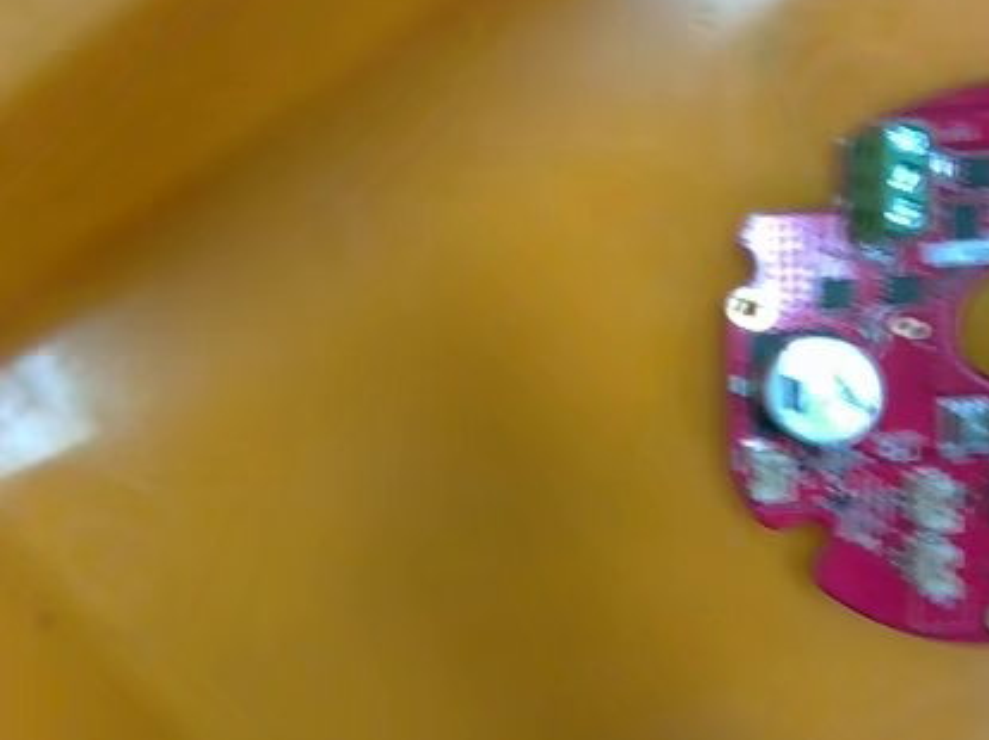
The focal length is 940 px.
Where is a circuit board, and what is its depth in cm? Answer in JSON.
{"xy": [849, 378], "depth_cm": 13.6}
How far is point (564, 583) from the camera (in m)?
0.178
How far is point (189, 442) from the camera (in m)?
0.172
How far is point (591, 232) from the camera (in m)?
0.155
